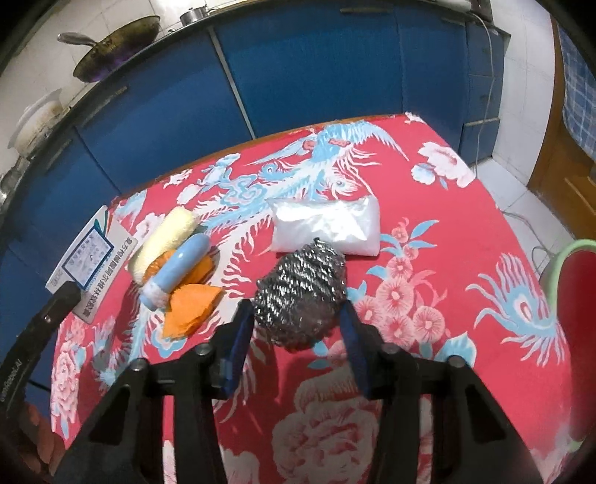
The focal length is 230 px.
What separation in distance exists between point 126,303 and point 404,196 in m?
0.278

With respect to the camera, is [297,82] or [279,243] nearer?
[279,243]

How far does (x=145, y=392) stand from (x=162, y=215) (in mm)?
244

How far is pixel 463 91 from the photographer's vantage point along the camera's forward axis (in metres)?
0.548

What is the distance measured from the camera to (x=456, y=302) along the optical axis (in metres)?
0.109

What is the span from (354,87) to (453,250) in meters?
0.552

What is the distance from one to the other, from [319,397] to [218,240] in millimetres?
148

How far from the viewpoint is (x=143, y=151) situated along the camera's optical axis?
0.419 metres

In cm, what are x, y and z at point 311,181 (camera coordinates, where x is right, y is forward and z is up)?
(1.4, 20.5, 6.0)

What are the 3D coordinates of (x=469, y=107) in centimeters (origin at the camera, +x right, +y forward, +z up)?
(72.0, 60.9, 58.1)

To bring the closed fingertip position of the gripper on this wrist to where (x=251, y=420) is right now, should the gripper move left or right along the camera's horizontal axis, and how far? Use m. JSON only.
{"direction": "left", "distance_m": 0.027}

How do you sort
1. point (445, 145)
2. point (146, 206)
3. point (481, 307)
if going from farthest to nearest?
point (146, 206) → point (445, 145) → point (481, 307)

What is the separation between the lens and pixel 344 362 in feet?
0.361

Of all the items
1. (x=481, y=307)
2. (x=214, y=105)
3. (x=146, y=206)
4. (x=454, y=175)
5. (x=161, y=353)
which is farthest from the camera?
(x=214, y=105)

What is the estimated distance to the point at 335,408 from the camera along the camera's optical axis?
0.096 m

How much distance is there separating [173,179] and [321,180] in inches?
9.20

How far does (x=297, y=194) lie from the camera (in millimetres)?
199

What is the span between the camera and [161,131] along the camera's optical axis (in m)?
0.406

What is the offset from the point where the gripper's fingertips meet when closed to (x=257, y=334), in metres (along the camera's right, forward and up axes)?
(-0.025, 0.004, -0.017)

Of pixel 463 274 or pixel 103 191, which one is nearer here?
pixel 463 274

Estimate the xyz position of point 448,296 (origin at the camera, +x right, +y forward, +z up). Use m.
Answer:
(0.091, 0.113, -0.030)

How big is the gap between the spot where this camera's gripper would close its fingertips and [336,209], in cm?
6.4

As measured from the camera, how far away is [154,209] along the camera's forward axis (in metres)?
0.266

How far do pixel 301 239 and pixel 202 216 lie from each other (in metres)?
0.130

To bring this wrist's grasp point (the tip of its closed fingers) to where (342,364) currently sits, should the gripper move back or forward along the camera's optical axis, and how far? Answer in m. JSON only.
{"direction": "back", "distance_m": 0.019}

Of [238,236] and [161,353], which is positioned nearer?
[161,353]

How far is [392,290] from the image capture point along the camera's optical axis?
0.127 m
